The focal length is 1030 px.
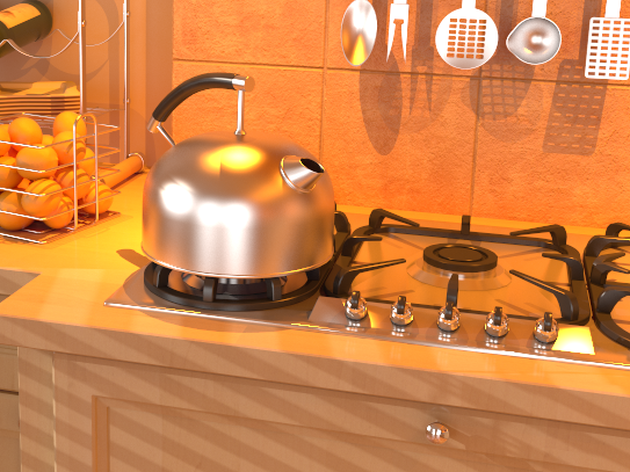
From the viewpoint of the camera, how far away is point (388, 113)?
1.64 meters

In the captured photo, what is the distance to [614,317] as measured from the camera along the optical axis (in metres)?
1.24

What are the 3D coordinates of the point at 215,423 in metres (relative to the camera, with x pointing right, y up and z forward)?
(-0.11, -0.21, 1.18)

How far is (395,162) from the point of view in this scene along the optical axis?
5.45ft

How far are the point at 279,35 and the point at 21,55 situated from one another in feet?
1.82

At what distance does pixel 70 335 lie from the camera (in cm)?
115

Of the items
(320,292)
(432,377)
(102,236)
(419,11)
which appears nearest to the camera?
(432,377)

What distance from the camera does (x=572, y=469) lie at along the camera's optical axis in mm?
1105

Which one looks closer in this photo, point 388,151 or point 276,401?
point 276,401

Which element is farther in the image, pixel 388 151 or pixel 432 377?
pixel 388 151

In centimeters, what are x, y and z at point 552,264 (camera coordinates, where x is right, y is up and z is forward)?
(32, -4, 142)

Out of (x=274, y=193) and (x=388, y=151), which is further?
(x=388, y=151)

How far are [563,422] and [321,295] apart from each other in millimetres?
321

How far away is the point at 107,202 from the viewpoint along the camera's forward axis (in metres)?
1.54

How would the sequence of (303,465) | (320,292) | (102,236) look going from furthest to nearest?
(102,236)
(320,292)
(303,465)

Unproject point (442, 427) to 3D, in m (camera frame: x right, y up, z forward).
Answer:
(0.13, -0.20, 1.09)

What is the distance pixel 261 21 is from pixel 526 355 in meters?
0.76

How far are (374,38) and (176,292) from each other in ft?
1.84

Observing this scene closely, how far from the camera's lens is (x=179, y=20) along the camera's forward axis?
1.66 metres

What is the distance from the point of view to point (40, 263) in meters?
1.34

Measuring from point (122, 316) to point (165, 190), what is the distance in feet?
0.51

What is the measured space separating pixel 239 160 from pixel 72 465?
41 centimetres

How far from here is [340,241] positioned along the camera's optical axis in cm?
144
